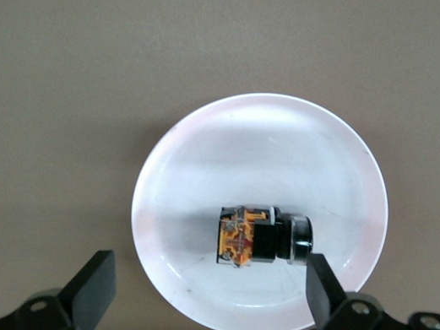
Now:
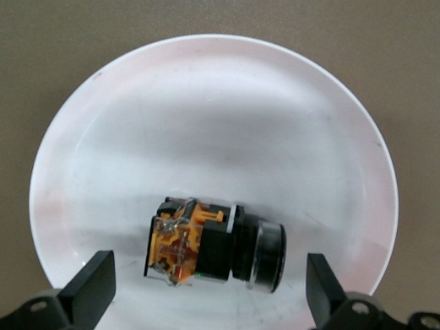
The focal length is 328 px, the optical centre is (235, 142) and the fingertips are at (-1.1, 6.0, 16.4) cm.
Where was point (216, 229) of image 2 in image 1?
[263, 223]
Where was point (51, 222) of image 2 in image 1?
[145, 234]
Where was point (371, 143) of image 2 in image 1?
[362, 153]
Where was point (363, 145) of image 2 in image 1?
[356, 154]
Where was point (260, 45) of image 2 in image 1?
[278, 97]
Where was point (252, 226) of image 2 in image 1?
[287, 220]
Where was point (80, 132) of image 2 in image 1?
[159, 170]
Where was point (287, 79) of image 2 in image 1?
[298, 116]
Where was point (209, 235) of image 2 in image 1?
[260, 228]
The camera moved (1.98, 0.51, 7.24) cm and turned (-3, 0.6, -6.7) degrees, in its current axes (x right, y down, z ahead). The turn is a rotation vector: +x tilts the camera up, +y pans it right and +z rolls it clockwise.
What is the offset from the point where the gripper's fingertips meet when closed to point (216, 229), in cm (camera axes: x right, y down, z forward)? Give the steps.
In image 1: (263, 223)
Lens distortion: small
Corrected for the turn = (263, 223) rotated by (3, -0.6, 6.7) degrees = (251, 207)
Disparity in x = 251 - 216 = 35 px
Pixels from centre = 251 - 235 = 16 px
Depth = (focal length * move right - pixels from centre * move ahead) / disparity = (328 * 1.98 - 16 * 7.24) / 35 = (649.44 - 115.84) / 35 = 533.6 / 35 = 15.2 cm
Right of the camera = (x - centre x) * depth / focal length = (216 - 235) * 15.2 / 328 = -0.9 cm
Down from the camera = (y - centre y) * depth / focal length = (229 - 142) * 15.2 / 328 = 4.0 cm
From the fingertips = (right, down, depth) - fingertips = (-0.9, 4.0, 15.2) - (-1.1, 6.0, 16.4) = (0.2, -2.0, -1.2) cm
If I closed now, would that point be between the fingertips? no
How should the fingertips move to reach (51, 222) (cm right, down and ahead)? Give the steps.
In image 1: (145, 234)
Lens distortion: small
Corrected for the turn = (145, 234) rotated by (3, -0.6, 6.7) degrees = (133, 205)
Disparity in x = 133 - 51 = 82 px
Pixels from centre = 133 - 235 = -102 px
Depth = (focal length * move right - pixels from centre * move ahead) / disparity = (328 * 1.98 - (-102) * 7.24) / 82 = (649.44 - (-738.48)) / 82 = 1387.92 / 82 = 16.9 cm
Right of the camera = (x - centre x) * depth / focal length = (51 - 235) * 16.9 / 328 = -9.5 cm
Down from the camera = (y - centre y) * depth / focal length = (222 - 142) * 16.9 / 328 = 4.1 cm
From the fingertips = (right, down, depth) - fingertips = (-9.5, 4.1, 16.9) - (-1.1, 6.0, 16.4) = (-8.4, -1.9, 0.5) cm
If I closed now, would that point be between the fingertips? no
